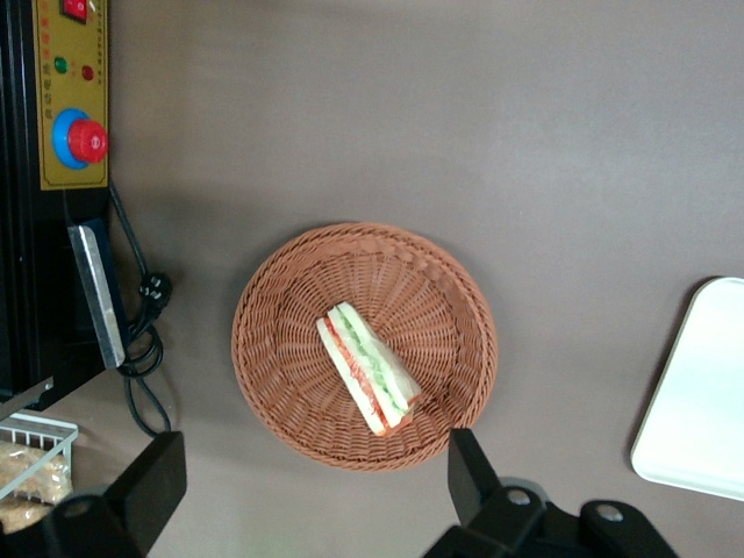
1. If one were laid flat on top of the other, which could end up completely hidden from above, the basket at pixel x=416, y=297 or the sandwich at pixel x=384, y=390?
the sandwich
2. If one were laid flat on top of the other, which could completely hide the other from above, the sandwich at pixel x=384, y=390 or the basket at pixel x=416, y=297?
the basket
